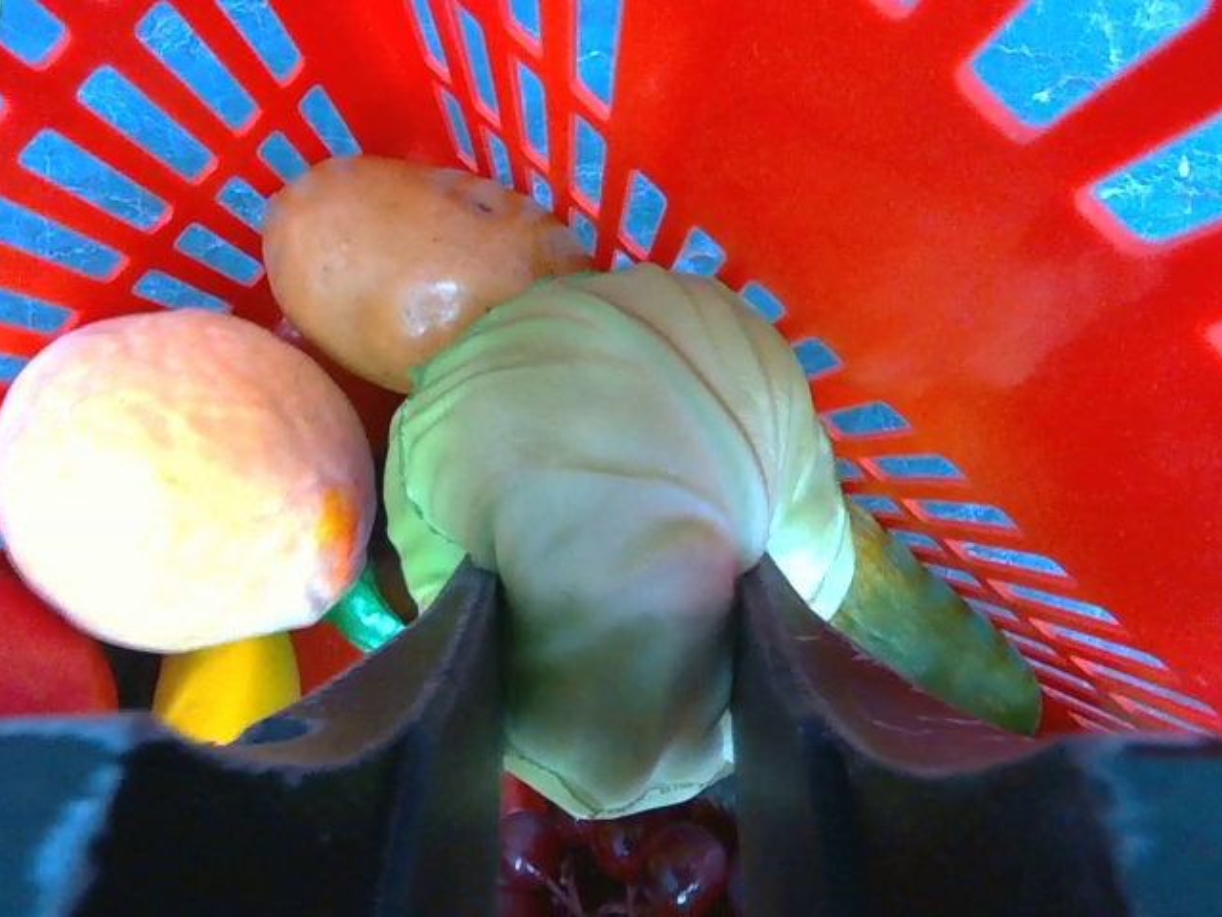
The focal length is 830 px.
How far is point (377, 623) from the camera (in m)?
0.227
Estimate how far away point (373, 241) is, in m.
0.182
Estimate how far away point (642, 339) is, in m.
0.131
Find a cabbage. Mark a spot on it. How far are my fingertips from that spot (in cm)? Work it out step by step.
Where the fingertips would meet: pixel (624, 564), depth ≈ 14.9 cm
Cabbage: pixel (613, 463), depth ≈ 12.2 cm
Forward = object depth − fingertip depth = 12.2 − 14.9 = -2.7 cm
Right of the fingertips ≈ -0.1 cm
Down from the fingertips ≈ -1.8 cm
Total distance = √(forward² + right² + down²) = √((-2.7)² + (-0.1)² + (-1.8)²) = 3.2 cm
